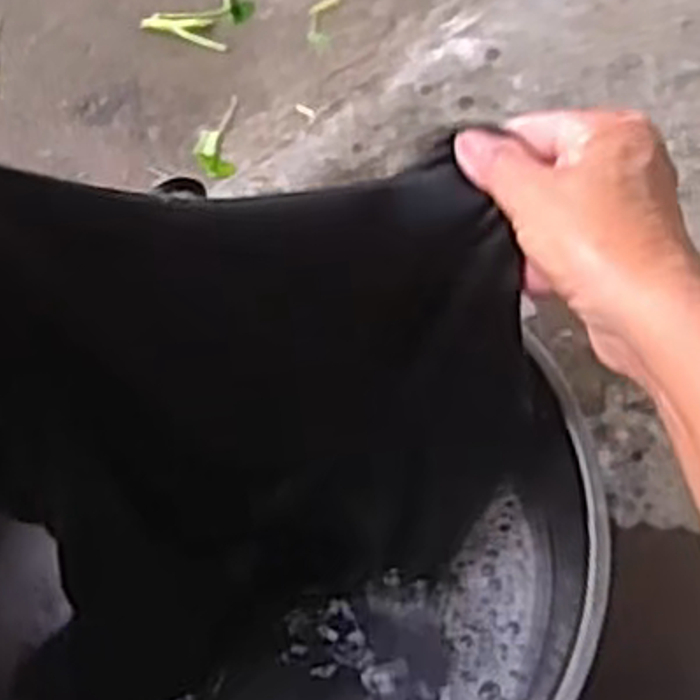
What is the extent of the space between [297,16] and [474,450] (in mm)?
703

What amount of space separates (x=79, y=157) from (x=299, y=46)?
231mm

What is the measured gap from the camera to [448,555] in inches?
24.74

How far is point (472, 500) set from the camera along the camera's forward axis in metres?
0.607

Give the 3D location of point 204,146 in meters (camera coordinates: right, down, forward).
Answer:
(-0.130, -0.182, 1.096)

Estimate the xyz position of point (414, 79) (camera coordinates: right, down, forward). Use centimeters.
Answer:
(5.5, -22.8, 104.2)

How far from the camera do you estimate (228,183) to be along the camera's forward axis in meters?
1.012

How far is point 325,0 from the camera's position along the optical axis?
1.178 m

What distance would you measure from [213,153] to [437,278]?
24.88 inches

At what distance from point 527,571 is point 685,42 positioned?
0.600 m

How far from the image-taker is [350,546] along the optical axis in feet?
2.079

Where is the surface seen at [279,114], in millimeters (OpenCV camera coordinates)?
(-64, -213, 1116)

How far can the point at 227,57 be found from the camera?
1.149 meters

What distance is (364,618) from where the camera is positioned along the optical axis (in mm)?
649

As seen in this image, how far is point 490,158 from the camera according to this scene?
18.38 inches

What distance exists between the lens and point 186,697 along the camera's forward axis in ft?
2.108

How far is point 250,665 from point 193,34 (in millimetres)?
696
